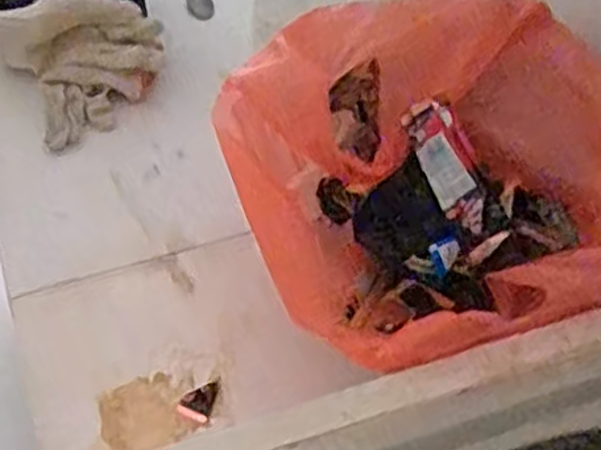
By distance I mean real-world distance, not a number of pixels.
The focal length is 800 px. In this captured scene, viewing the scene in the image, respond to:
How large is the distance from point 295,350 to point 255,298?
0.202ft

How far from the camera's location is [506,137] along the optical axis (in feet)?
2.006

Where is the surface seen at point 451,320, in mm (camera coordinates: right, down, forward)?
(90, 57, 494)

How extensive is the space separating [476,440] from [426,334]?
65 millimetres

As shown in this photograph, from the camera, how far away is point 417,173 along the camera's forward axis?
1.841ft

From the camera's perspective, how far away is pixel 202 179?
72.6 centimetres

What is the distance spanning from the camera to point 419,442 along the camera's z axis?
0.471m

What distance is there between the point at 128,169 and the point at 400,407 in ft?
1.237

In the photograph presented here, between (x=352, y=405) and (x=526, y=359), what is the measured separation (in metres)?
0.113

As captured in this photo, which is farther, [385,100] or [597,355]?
[385,100]

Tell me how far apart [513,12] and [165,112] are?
1.085 ft

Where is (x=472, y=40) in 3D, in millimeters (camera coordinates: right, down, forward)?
(125, -136, 595)

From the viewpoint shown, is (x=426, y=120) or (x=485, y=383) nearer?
(x=485, y=383)

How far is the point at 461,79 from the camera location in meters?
0.592

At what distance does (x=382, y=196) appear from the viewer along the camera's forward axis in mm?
583

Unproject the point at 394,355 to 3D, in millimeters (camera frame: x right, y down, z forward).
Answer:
(56, 79, 496)

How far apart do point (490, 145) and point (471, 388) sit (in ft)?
0.659

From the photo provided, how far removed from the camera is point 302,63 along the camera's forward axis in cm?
54.4

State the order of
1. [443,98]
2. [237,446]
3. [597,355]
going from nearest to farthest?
[237,446]
[597,355]
[443,98]

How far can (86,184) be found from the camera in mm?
750

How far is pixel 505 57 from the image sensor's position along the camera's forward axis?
608 mm

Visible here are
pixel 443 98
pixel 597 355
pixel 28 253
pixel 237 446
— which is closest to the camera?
pixel 237 446

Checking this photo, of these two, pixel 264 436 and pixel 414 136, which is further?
pixel 414 136
